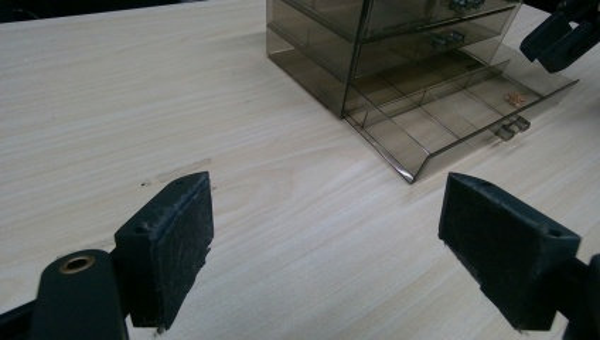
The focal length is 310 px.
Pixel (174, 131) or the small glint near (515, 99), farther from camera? the small glint near (515, 99)
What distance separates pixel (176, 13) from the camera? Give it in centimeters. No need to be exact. roughly 39 centimeters
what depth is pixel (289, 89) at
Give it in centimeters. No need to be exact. roughly 30 centimeters
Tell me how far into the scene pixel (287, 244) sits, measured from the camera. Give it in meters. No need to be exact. roughly 0.19 meters
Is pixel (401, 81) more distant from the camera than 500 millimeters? no
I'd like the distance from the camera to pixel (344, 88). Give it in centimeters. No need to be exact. roughly 25 centimeters
